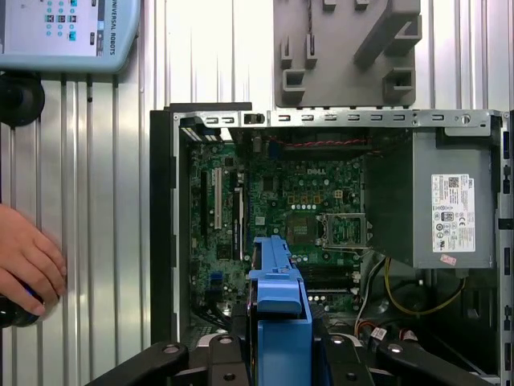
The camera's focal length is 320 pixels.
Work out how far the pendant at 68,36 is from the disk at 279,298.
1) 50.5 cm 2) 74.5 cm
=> 1
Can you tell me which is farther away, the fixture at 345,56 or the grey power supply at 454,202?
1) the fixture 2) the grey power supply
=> 1
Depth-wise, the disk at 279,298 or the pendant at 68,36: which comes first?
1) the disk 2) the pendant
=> 1
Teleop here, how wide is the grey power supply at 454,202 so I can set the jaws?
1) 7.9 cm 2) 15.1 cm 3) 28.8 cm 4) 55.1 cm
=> 2
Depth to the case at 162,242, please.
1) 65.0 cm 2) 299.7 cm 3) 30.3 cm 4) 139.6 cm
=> 3
